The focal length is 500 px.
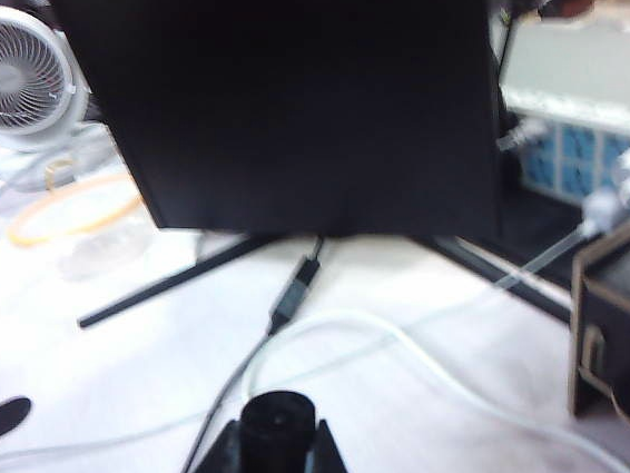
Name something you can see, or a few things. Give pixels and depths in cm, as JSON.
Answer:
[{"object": "marker", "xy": [278, 424], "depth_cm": 9.1}]

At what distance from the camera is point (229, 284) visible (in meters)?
0.525

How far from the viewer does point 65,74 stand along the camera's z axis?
910mm

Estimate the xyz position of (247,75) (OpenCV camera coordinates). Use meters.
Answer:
(-0.052, -0.125, 0.393)

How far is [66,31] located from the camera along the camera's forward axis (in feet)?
1.388

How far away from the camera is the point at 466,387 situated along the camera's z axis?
346 mm

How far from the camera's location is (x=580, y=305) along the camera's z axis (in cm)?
25.8

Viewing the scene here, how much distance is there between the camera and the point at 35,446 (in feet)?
1.300

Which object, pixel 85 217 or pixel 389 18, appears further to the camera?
pixel 85 217

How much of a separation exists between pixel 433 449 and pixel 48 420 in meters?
0.307

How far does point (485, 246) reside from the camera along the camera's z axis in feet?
1.535

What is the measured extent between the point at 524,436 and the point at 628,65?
0.324 meters

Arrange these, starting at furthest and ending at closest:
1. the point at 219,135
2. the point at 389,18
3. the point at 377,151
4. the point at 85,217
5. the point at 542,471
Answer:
the point at 85,217
the point at 219,135
the point at 377,151
the point at 389,18
the point at 542,471

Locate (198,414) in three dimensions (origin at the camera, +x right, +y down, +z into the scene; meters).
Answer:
(-0.087, 0.133, 0.384)

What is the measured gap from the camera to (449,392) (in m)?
0.346

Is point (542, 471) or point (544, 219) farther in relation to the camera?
point (544, 219)

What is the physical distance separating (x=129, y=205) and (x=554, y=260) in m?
0.447

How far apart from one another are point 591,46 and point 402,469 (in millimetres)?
394
